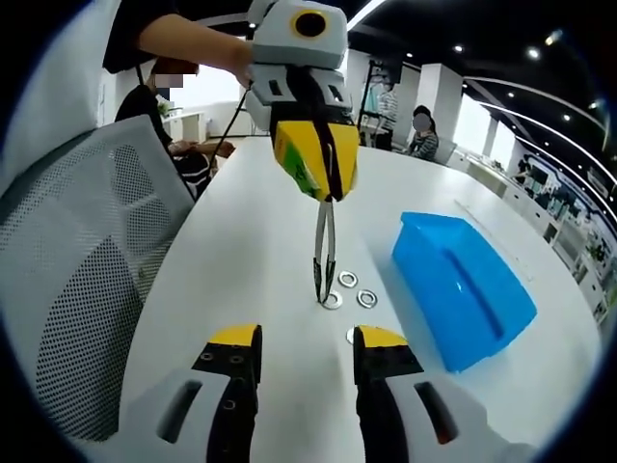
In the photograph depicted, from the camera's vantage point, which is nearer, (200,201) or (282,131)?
(282,131)

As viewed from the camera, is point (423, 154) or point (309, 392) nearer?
point (309, 392)

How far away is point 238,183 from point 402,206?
29.4 cm

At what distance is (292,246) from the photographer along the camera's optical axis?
0.217 meters

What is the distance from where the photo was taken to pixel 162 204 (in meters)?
0.223

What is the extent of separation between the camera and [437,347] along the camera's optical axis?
13.0 centimetres

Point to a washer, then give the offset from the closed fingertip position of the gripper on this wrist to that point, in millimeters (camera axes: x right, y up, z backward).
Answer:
(330,300), offset (14, 7, -41)

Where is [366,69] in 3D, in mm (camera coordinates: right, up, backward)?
(1241, 3582, -3191)

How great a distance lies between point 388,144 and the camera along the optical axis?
2.232 m

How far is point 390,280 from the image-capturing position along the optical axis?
0.630 ft

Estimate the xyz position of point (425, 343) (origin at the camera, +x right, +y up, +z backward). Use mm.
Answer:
(98, -91, -134)

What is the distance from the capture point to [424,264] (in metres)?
0.165

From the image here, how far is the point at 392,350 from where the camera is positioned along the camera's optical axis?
7.6 centimetres

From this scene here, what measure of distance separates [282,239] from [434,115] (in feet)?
14.722

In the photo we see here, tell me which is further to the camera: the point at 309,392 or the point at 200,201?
the point at 200,201

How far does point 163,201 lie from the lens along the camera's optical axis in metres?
0.224

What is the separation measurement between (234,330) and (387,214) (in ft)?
0.911

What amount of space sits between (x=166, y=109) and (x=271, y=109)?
413.5 cm
